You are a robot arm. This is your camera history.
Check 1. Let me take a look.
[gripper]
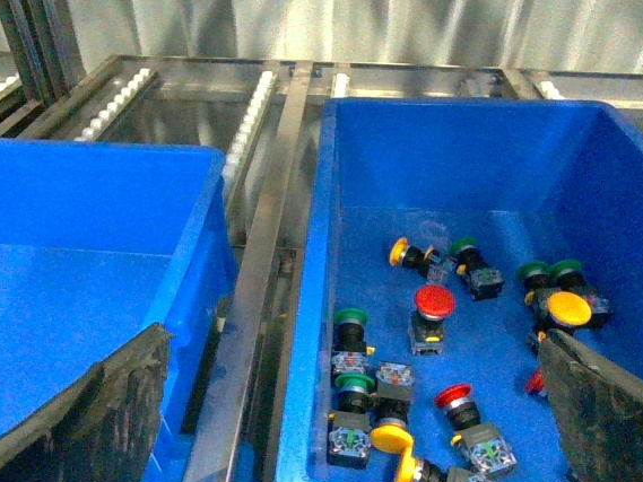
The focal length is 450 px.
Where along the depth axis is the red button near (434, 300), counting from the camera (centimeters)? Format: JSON {"result_cm": 48.7}
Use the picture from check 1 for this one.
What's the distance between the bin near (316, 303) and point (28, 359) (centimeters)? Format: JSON {"result_cm": 35.0}
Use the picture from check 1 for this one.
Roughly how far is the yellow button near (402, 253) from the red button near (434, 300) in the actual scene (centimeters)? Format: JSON {"result_cm": 12.0}
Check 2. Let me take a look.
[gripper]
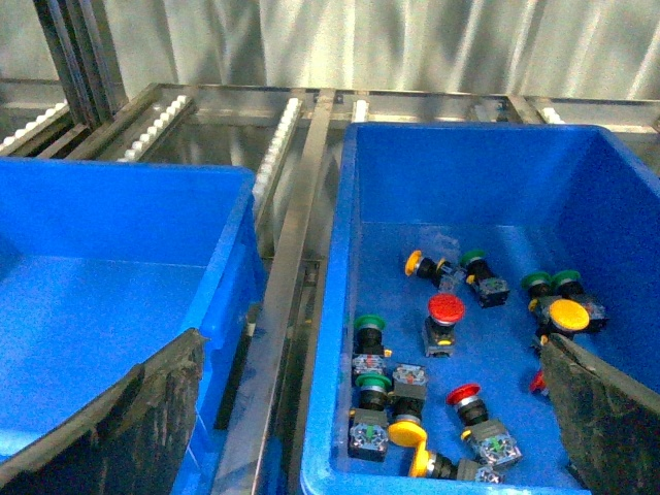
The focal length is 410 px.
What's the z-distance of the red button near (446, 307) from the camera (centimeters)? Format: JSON {"result_cm": 47.3}
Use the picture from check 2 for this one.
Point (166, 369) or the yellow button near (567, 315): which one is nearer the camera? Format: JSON {"result": "point (166, 369)"}
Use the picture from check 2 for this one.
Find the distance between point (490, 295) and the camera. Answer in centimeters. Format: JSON {"result_cm": 53.6}
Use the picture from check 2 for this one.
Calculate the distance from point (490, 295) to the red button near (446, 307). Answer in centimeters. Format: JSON {"result_cm": 9.9}
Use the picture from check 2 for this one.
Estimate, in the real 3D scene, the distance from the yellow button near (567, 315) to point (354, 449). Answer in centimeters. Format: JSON {"result_cm": 28.6}
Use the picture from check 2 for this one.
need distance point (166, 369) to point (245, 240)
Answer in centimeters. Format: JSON {"result_cm": 38.9}
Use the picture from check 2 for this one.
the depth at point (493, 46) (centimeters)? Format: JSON {"result_cm": 95.8}
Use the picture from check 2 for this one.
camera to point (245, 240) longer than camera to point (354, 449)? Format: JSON {"result": true}
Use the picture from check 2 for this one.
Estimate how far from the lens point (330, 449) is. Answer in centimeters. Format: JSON {"result_cm": 23.6}
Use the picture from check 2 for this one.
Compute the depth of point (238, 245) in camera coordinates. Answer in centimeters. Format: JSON {"result_cm": 44.0}
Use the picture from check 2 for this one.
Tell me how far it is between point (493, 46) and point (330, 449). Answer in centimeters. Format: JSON {"result_cm": 101.2}
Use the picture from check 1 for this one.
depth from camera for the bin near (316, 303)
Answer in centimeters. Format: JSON {"result_cm": 33.9}
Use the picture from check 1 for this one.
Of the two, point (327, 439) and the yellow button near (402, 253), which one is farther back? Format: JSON {"result": "yellow button near (402, 253)"}
